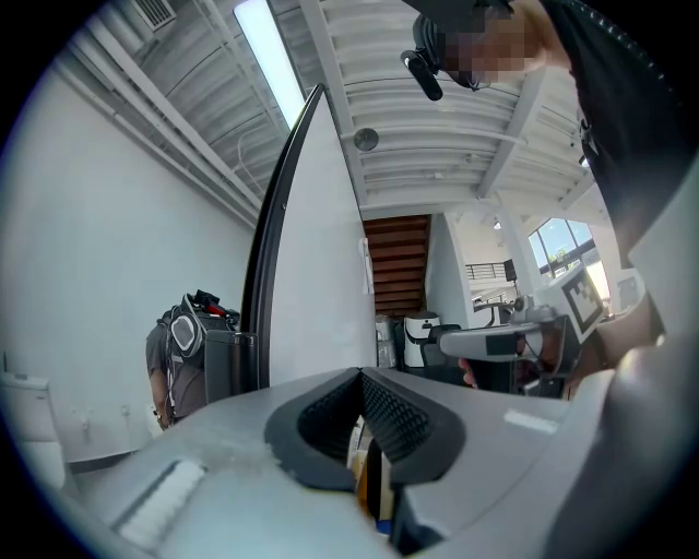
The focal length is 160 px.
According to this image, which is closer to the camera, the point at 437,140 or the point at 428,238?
the point at 437,140

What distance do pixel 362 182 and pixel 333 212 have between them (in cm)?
177.7

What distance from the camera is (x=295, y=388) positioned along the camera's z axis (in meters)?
0.078

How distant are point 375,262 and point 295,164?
2.810m

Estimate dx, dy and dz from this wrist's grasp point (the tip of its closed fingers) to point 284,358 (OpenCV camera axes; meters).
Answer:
(-0.067, 0.014, 0.020)

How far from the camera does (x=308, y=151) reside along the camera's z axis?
0.661 ft

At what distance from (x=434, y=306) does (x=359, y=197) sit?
2.139 m

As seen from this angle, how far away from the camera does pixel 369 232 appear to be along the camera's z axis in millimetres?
2553

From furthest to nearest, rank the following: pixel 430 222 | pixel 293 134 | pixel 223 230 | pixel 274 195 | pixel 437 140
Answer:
1. pixel 430 222
2. pixel 223 230
3. pixel 437 140
4. pixel 293 134
5. pixel 274 195

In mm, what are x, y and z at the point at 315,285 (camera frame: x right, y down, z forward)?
(-50, 5, 218)

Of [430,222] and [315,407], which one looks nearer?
[315,407]

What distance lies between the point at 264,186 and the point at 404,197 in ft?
6.181

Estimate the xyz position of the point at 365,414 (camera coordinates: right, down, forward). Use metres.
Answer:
(0.009, 0.090, 0.093)

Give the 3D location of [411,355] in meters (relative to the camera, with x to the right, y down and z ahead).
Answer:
(0.852, 1.075, 2.207)

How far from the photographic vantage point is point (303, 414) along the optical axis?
5.8 centimetres

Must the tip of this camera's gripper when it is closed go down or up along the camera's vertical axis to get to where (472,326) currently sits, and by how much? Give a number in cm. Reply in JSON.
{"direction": "down", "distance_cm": 45.9}

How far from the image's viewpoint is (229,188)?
1.468 meters

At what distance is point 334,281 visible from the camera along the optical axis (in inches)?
12.36

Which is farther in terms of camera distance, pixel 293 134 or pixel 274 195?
pixel 293 134

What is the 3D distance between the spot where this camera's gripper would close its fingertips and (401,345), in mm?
2696

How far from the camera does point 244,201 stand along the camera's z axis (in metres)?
1.674

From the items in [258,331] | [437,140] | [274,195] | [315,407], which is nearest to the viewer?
[315,407]

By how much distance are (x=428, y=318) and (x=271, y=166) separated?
296.4 cm

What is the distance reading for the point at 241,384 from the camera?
7.3 cm

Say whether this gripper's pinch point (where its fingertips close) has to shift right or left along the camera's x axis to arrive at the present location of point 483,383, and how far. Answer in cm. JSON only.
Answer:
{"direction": "right", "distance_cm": 12.5}

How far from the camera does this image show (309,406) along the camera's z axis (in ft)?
0.206

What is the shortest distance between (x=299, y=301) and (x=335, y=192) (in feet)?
0.997
